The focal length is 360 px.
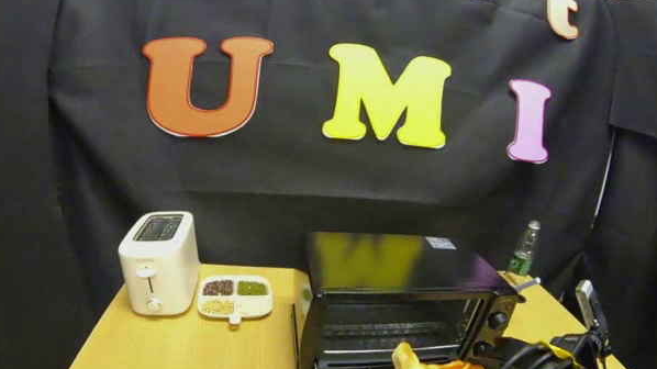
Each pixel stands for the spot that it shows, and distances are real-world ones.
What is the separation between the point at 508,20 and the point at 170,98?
38.25 inches

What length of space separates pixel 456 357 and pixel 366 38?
0.827 m

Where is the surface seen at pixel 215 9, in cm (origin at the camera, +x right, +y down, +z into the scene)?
(-26.3, -50.6, 73.6)

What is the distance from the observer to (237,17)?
2.478 ft

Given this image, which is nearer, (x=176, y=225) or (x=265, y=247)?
(x=176, y=225)

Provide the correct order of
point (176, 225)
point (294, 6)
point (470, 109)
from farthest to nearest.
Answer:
point (470, 109) > point (294, 6) > point (176, 225)

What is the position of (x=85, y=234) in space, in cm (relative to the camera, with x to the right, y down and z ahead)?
(-62.4, 11.4, 73.9)

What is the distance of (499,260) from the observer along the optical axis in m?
0.973

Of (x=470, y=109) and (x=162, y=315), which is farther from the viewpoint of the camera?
(x=470, y=109)

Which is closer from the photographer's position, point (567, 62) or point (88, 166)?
point (88, 166)

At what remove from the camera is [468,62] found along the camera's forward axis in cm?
88.9

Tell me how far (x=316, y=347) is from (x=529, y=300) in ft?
1.892

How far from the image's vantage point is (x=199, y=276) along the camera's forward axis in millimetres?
720

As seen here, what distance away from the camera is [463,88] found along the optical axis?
902 mm

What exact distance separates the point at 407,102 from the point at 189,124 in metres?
0.544

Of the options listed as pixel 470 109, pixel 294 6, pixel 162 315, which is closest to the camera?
pixel 162 315

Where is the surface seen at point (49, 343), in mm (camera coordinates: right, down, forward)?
(-710, 408, 587)

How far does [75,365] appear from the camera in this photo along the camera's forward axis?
14.40 inches

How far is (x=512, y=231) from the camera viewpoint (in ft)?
3.148

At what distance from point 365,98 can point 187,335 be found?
726mm

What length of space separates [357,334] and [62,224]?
74.5cm

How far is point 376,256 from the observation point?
0.527 metres

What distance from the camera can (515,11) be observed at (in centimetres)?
85.3
